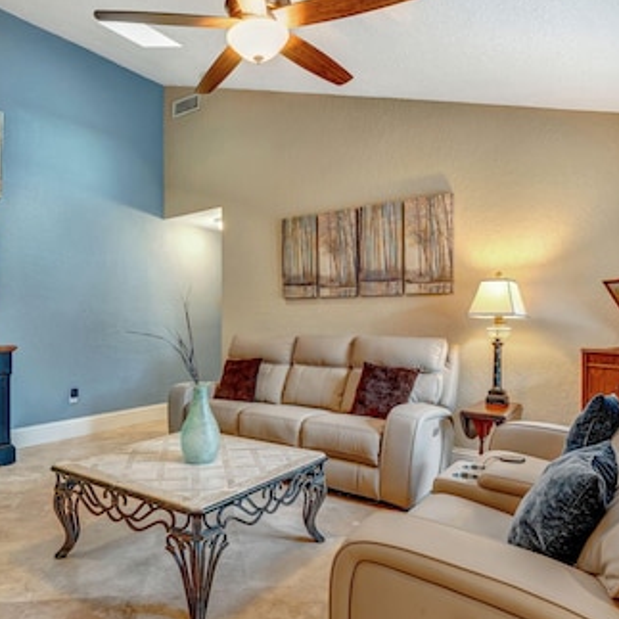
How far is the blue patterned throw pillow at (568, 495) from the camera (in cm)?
121.8
